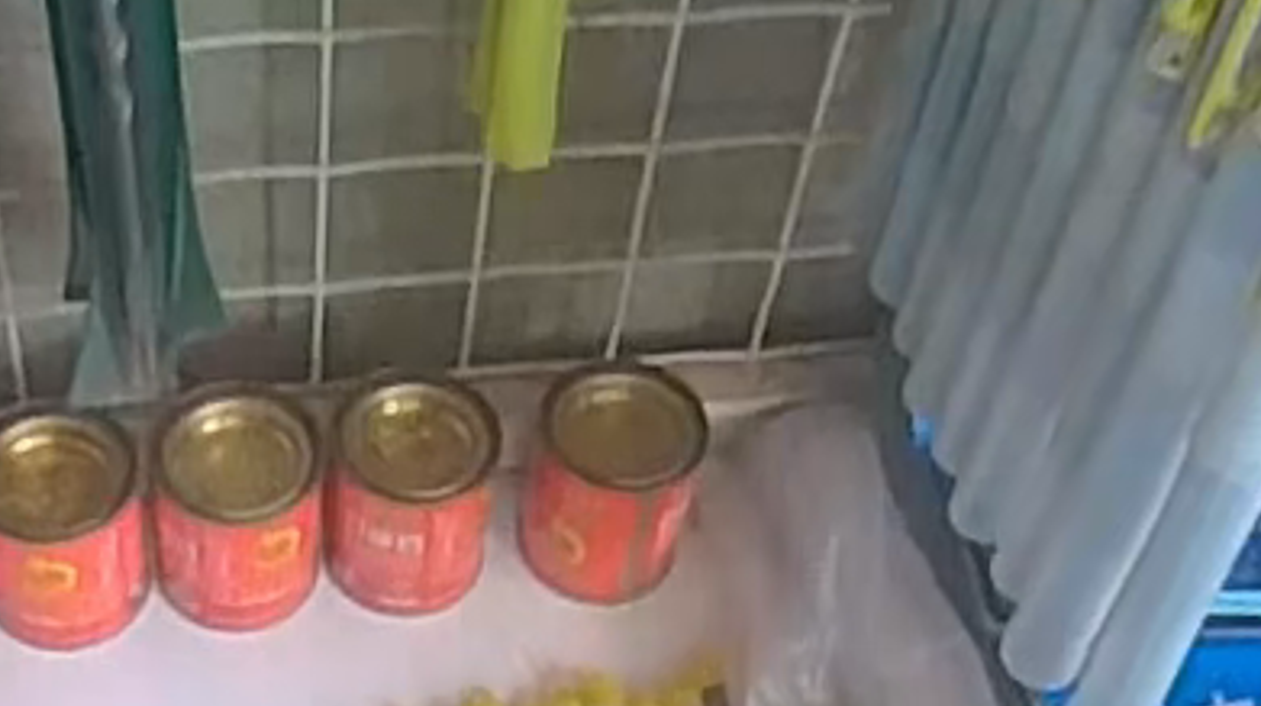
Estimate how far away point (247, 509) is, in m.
0.604
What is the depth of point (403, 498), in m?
0.612
